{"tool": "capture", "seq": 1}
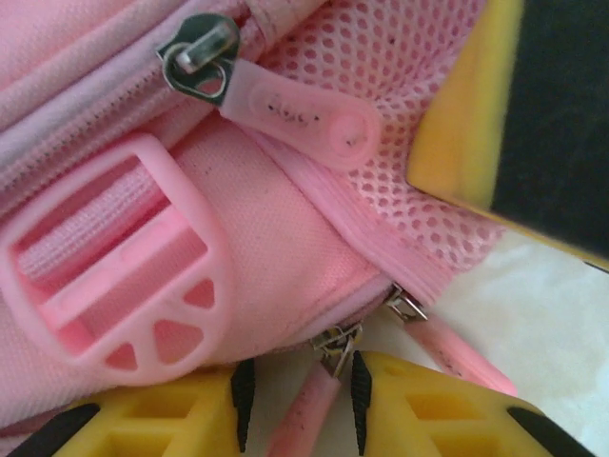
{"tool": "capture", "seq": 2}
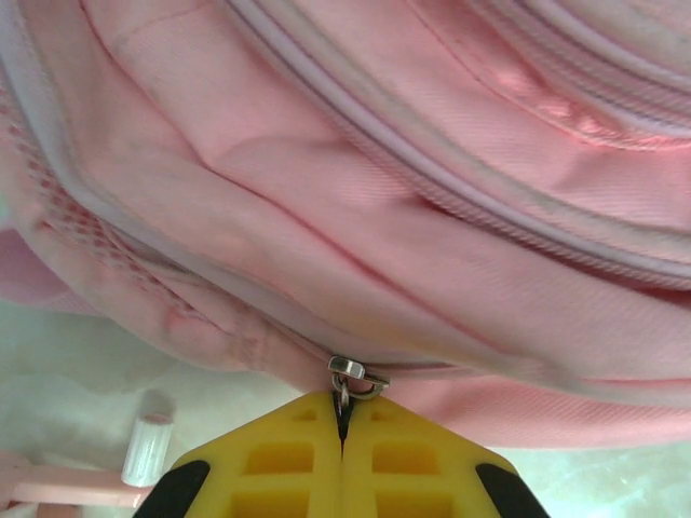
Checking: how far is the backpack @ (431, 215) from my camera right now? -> 0.091 m
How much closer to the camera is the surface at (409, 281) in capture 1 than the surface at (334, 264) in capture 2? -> 0.024 m
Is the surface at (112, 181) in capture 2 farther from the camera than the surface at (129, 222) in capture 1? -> yep
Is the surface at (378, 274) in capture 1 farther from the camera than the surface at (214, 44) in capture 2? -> nope
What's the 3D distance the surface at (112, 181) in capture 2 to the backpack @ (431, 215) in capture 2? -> 0.070 m
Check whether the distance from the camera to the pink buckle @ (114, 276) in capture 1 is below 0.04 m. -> nope
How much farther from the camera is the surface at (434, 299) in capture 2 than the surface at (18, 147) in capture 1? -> 0.038 m
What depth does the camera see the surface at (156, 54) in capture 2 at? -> 0.091 m
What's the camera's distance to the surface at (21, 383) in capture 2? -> 0.141 m
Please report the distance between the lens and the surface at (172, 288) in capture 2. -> 0.107 m
